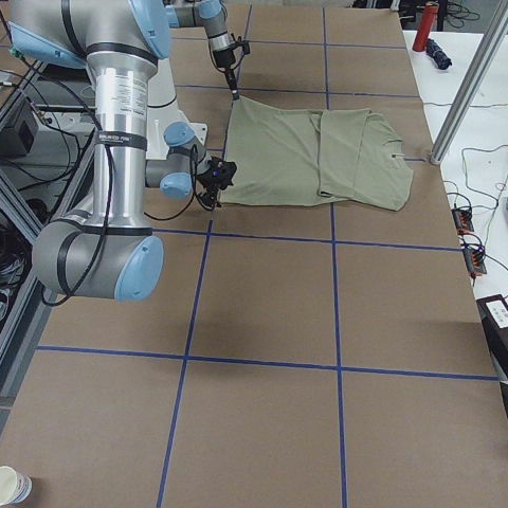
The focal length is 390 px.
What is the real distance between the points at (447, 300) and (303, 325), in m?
0.424
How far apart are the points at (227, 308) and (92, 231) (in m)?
0.530
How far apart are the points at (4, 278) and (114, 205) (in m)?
1.691
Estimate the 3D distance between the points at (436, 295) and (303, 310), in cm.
38.9
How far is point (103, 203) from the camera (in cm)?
65.3
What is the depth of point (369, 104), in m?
1.649
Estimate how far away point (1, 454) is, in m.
0.892
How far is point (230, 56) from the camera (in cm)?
138.8
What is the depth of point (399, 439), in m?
0.910
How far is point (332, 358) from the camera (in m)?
1.019
